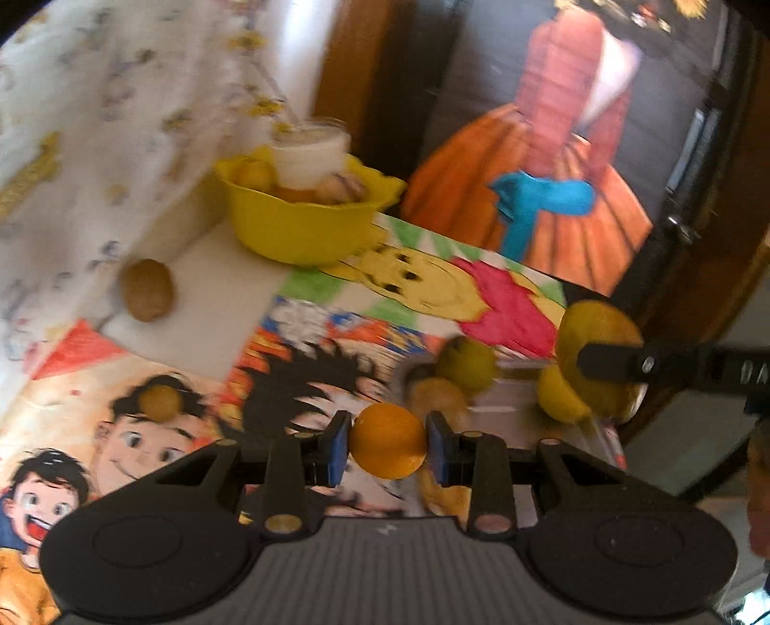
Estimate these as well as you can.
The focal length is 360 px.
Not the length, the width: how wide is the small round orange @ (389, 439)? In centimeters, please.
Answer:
Roughly 3.2 cm
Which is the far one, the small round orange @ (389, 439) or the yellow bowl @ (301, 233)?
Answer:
The yellow bowl
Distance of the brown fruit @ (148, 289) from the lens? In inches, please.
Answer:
Roughly 10.2 in
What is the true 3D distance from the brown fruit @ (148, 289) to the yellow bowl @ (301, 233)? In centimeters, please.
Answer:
Roughly 15.8 cm
